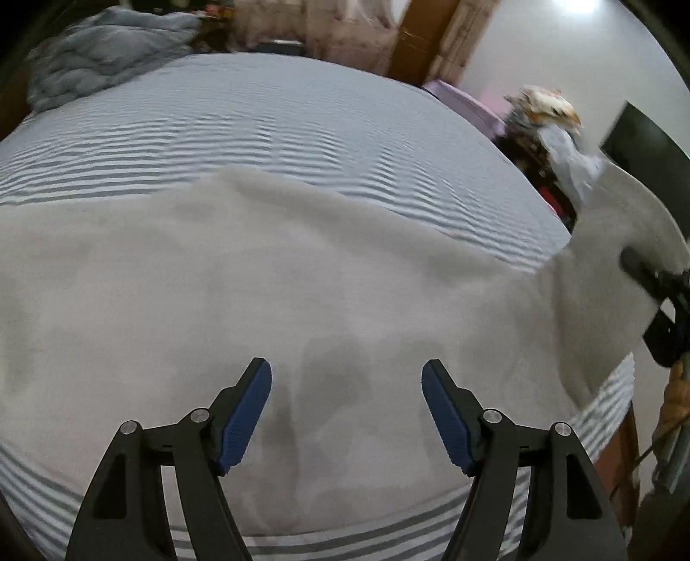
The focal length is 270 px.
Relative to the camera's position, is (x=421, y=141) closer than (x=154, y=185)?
No

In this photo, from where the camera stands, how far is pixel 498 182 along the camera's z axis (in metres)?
0.474

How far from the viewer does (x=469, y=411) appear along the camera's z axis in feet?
0.246

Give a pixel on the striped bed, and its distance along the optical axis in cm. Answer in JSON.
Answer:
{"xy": [268, 112], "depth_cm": 34.4}

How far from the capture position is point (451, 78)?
93.92 inches

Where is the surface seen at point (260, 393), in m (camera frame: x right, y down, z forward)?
(-0.035, 0.043, 0.099)

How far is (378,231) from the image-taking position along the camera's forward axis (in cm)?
22.6

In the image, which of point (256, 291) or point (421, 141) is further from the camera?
point (421, 141)

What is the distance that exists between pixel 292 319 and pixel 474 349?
145 mm

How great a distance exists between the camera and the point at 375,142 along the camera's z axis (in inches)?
14.43

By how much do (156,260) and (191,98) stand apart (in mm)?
411

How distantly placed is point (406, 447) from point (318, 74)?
94.9 centimetres

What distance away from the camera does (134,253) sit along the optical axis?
149 mm

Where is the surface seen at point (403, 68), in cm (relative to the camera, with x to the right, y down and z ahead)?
(73.3, -277.9, 240.0)

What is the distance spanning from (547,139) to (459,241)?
5.871 feet

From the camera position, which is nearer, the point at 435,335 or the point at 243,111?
the point at 435,335

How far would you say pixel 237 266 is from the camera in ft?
0.568

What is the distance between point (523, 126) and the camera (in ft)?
4.291

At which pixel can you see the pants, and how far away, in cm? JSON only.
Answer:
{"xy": [259, 276], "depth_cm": 17.4}
